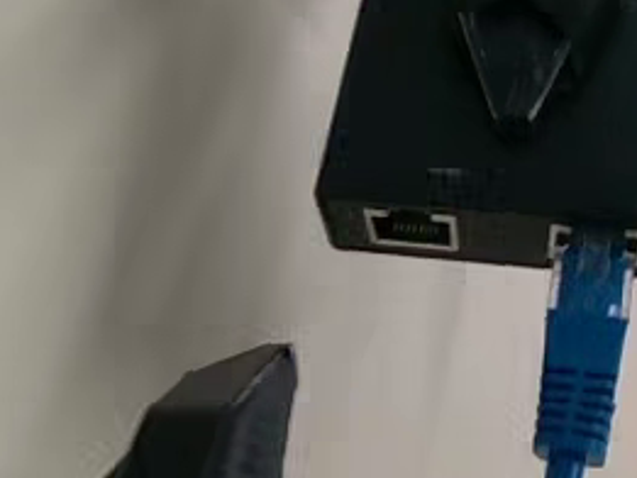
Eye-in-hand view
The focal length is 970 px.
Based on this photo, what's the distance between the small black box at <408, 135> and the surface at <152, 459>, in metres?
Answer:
0.079 m
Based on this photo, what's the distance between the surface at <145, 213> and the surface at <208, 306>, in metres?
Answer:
0.025 m
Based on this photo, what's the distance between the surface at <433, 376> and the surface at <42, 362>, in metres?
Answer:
0.139 m
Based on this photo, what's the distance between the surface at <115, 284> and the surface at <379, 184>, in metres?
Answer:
0.083 m
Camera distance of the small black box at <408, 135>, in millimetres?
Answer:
142 mm
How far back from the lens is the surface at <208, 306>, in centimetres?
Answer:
22.3 cm
